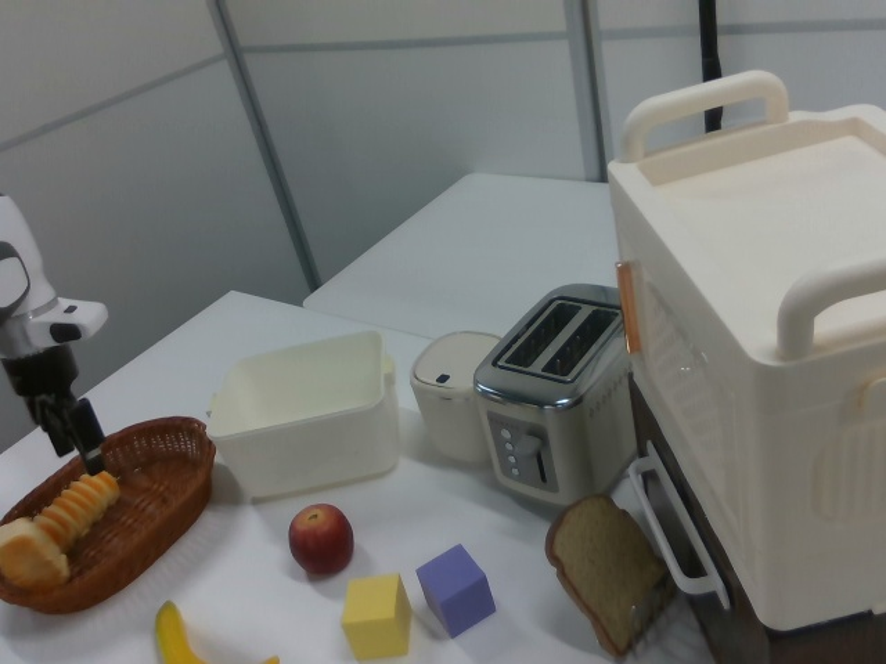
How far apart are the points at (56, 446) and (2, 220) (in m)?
0.32
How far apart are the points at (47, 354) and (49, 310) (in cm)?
5.4
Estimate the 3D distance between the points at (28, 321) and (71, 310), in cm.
4.8
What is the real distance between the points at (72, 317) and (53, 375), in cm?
7.8
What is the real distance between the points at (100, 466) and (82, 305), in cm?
19.8
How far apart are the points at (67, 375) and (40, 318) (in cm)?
8.2
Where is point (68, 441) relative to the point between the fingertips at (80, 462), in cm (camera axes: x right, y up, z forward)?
-2.8, 2.3, 2.7
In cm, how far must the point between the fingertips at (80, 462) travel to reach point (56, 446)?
4.6
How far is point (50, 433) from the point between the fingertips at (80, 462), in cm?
5.6
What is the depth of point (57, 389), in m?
0.98
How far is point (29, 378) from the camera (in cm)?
96.8
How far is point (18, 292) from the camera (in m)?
0.89
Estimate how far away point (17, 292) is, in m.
0.89
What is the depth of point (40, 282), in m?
0.96
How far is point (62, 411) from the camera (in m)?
0.99
